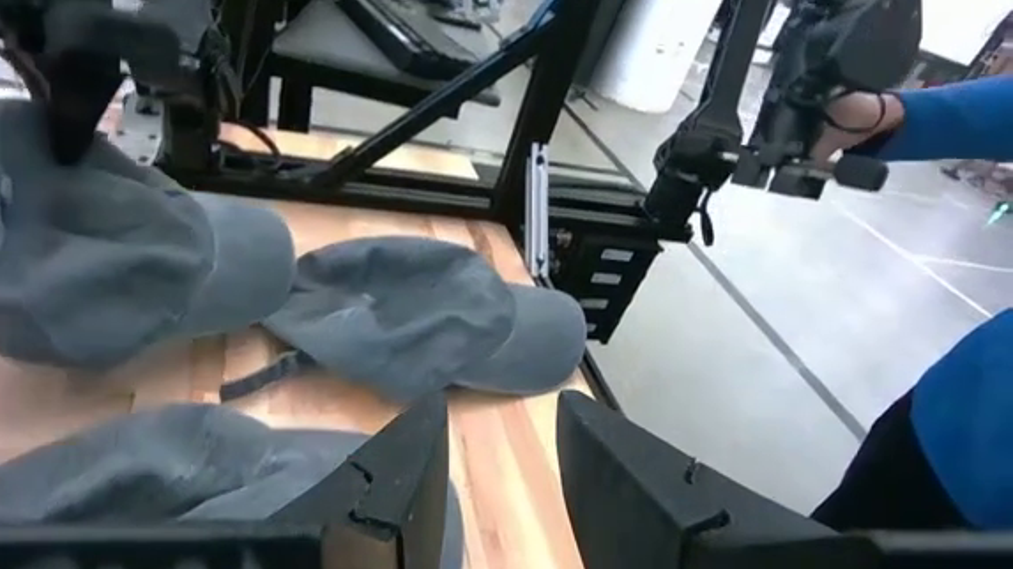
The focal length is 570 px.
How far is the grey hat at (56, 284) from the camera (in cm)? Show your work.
Physical size ≈ 13.5 cm
Opposite edges: (23, 360), (118, 150)
Size in the image = √((118 − 23)² + (360 − 150)²) = 230 px
Depth = focal length × physical size ÷ size in the image = 570 × 13.5 ÷ 230 = 33.5 cm
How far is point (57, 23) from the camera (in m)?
0.31
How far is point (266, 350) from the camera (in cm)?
45.8
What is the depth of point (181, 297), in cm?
37.4
